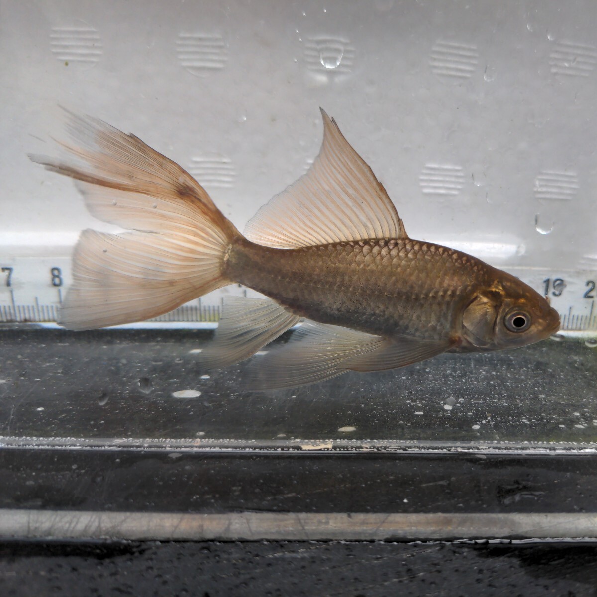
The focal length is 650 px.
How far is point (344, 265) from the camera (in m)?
0.13
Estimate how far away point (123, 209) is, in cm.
13.6
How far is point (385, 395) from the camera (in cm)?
16.3
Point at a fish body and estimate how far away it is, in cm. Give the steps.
Position in the image: (286, 261)
Edge pixels: (32, 157), (554, 329)
Apparent size = sqrt((554 - 32)^2 + (329 - 157)^2) = 550 px
Real size ≈ 11.4 cm
Distance from the camera = focal length * real size / apparent size = 650 * 11.4 / 550 = 13.5 cm
